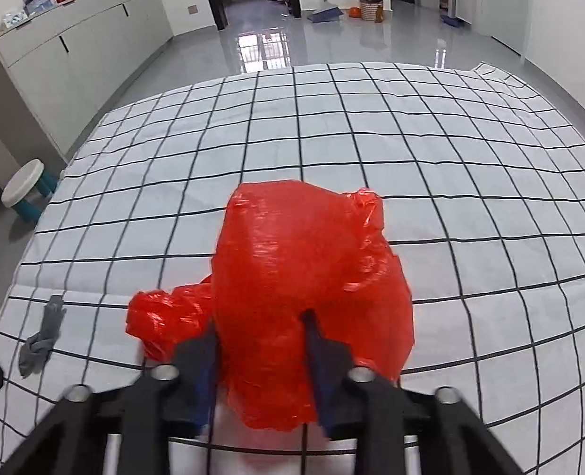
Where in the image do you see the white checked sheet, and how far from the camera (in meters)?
(473, 195), 0.191 meters

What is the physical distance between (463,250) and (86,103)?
175.5 centimetres

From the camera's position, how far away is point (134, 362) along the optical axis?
142 millimetres

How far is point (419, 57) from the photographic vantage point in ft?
4.88

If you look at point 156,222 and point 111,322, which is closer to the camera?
point 111,322

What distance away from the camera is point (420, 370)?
5.02 inches

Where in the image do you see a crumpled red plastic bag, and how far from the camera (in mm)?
[308, 271], 94 mm

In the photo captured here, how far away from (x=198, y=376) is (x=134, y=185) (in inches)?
8.64

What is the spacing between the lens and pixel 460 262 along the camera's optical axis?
0.527 feet

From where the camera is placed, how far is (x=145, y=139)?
0.28 m

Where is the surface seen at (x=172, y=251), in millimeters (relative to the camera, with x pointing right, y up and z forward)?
(-82, -9, 186)

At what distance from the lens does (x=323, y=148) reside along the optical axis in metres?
0.23

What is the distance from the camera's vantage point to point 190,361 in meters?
0.08

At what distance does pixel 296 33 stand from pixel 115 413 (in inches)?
97.95

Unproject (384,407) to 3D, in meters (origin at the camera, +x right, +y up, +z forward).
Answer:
(0.024, -0.042, 0.061)

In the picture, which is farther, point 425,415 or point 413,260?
point 413,260

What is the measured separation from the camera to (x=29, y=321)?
0.524ft

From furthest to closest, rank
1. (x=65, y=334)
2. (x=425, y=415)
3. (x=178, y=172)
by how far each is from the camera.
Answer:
(x=178, y=172) > (x=65, y=334) > (x=425, y=415)

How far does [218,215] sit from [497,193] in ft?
0.72
